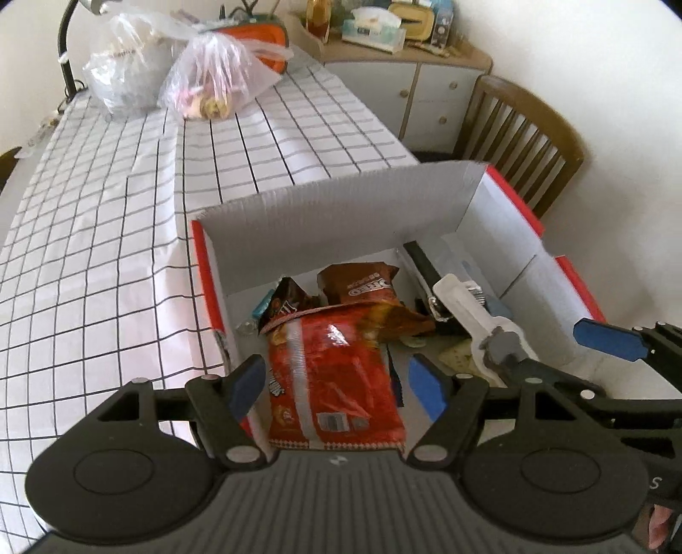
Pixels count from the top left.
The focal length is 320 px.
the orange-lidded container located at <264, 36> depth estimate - 0.443 m.
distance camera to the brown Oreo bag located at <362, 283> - 0.252 m.
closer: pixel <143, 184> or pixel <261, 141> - Pixel <143, 184>.
